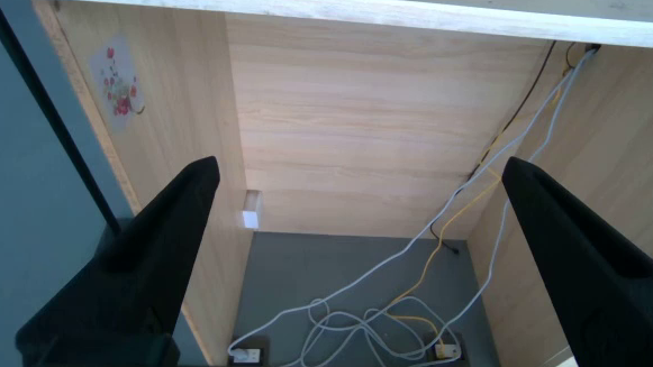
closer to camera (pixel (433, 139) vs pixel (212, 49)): pixel (212, 49)
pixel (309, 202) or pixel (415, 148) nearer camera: pixel (415, 148)
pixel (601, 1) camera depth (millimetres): 250
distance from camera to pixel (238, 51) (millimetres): 784
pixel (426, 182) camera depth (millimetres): 1080
